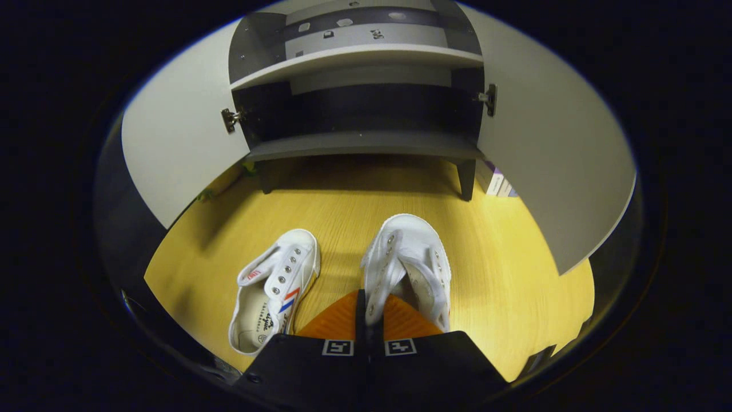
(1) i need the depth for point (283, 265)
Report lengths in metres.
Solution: 0.188 metres
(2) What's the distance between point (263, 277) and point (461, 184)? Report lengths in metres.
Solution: 0.369 metres
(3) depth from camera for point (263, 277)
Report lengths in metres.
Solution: 0.165 metres
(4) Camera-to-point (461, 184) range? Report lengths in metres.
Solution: 0.323 metres
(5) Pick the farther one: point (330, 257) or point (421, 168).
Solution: point (421, 168)
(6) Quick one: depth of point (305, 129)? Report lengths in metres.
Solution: 0.402 metres
